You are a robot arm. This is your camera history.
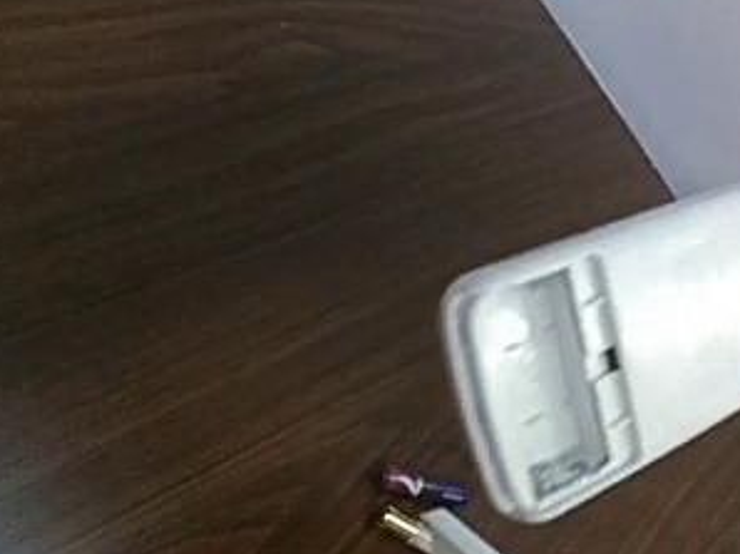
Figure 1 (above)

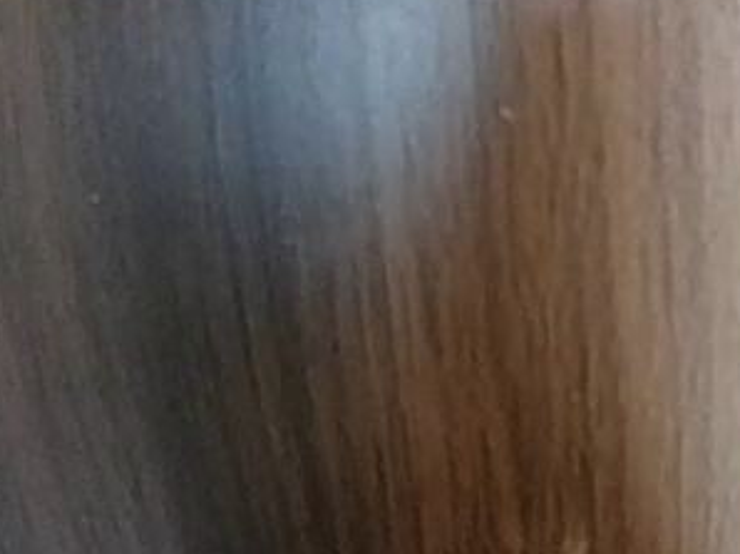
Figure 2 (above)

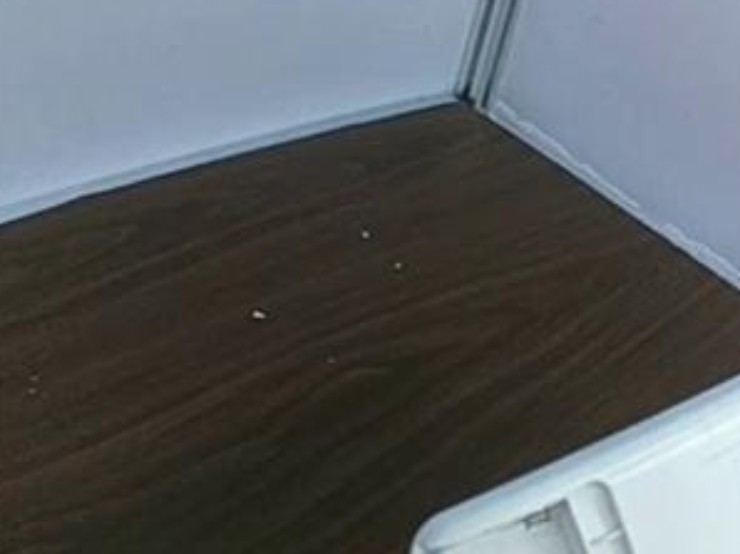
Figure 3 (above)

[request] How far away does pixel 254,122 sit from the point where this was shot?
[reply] About 662 mm
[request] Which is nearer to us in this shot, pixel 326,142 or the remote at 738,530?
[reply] The remote at 738,530
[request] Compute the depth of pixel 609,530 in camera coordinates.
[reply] About 128 mm
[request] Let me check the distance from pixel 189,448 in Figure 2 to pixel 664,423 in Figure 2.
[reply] About 52 mm
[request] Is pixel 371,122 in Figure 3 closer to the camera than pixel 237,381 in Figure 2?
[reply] No
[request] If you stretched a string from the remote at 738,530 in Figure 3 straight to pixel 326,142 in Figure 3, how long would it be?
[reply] About 567 mm
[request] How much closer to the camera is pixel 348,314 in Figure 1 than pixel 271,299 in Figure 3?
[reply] 129 mm
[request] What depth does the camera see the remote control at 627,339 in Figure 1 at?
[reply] About 171 mm
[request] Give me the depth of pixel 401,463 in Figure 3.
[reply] About 421 mm
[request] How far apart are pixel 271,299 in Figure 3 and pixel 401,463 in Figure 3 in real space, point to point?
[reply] About 140 mm
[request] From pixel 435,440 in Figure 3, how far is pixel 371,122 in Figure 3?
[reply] About 347 mm
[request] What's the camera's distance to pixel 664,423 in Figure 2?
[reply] About 79 mm
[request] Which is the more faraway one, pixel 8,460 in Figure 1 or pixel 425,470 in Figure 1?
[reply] Pixel 425,470 in Figure 1
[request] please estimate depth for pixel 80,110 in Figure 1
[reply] About 339 mm
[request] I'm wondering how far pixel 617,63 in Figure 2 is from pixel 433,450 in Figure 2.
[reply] About 43 mm
